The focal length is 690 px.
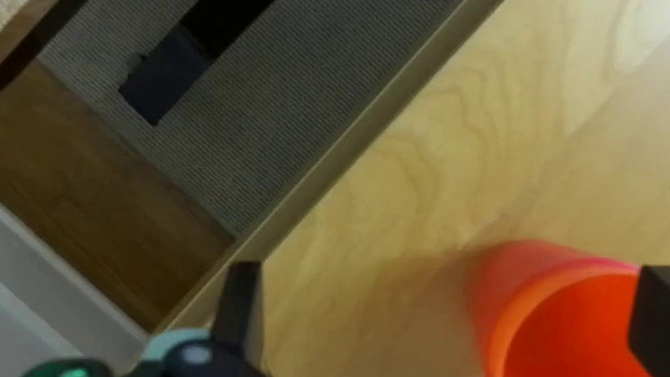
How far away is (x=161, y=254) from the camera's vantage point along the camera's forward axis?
112.9cm

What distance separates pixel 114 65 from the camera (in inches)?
42.51

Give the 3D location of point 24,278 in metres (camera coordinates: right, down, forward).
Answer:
(-0.468, 0.135, 1.017)

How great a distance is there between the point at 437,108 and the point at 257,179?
2.577ft

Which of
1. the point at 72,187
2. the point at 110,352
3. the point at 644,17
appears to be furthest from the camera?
the point at 72,187

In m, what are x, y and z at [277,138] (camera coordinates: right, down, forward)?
(-0.092, -0.077, 1.077)

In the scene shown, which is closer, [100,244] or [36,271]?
[36,271]

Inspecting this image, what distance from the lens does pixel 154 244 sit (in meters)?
1.125

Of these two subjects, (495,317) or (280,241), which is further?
(280,241)

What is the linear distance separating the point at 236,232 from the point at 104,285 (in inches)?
9.86

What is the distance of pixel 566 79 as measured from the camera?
1.056 feet

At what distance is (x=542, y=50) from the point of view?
0.320m

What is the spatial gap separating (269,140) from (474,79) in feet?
2.544

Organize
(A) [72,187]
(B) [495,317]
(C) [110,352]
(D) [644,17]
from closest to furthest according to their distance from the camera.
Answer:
(B) [495,317], (D) [644,17], (C) [110,352], (A) [72,187]

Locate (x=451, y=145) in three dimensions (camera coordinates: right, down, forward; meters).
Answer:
(0.055, -0.020, 0.326)

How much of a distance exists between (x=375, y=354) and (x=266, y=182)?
76.8 cm

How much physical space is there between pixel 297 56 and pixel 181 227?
335 millimetres

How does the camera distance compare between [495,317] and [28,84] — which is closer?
[495,317]

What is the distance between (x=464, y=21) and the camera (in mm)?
339

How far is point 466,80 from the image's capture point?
0.322 meters

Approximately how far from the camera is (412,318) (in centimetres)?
33.6

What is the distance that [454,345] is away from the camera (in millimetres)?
338

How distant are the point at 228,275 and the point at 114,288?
1.067 meters
